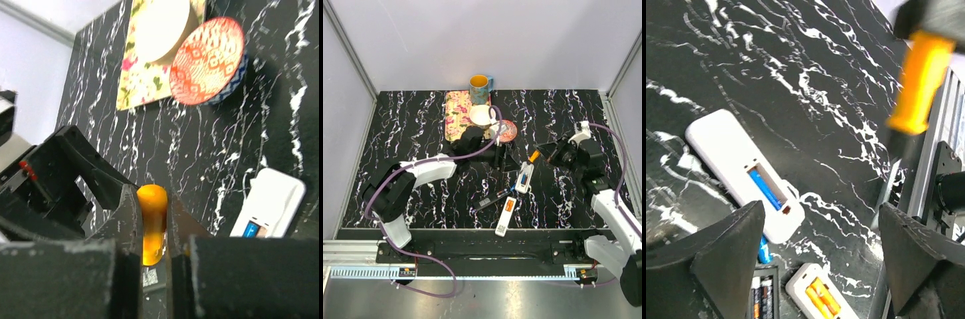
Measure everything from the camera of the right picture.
Input: Which way should the end effector shift to line up with the black remote @ column 763, row 307, left or right? Reply in plain English.
Output: To bring the tool in line with the black remote @ column 763, row 307, nudge it left.
Input: tcp to the white remote @ column 746, row 178 along the approach axis, how far
In cm, please. Reply in plain English.
Output: For the fingertips to be even with the white remote @ column 746, row 178, the arm must advance 7.2 centimeters.
Input: sideways move needed to align with the white remote @ column 746, row 178 (cm)? Reply in plain English.
Output: The side offset from the fingertips to the white remote @ column 746, row 178 works out to 6.6 centimeters left.
